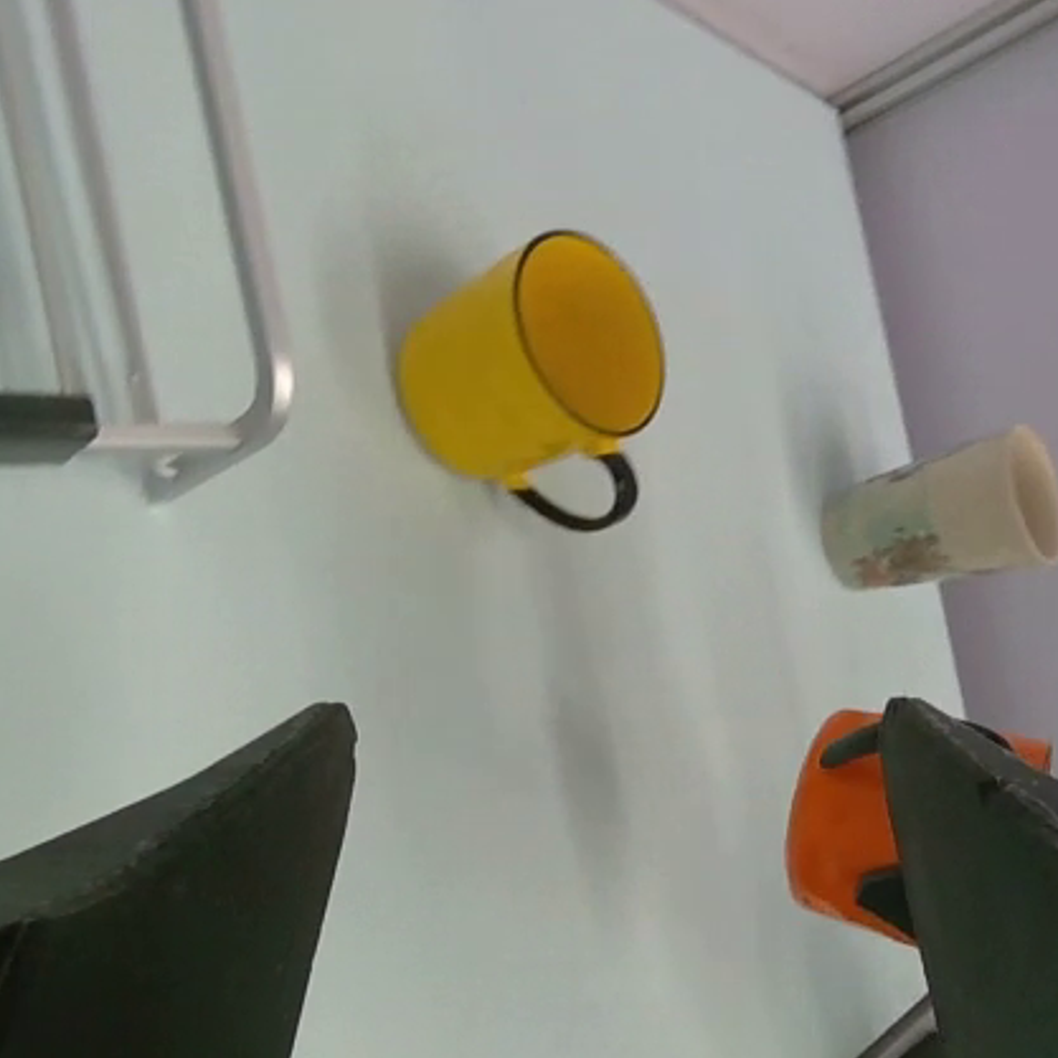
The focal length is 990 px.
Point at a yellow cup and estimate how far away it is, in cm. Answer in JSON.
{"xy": [531, 369], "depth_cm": 38.0}
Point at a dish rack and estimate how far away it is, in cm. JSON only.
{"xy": [74, 417], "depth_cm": 25.1}
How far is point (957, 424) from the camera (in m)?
0.849
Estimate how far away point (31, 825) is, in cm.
29.8
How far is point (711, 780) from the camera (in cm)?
55.1
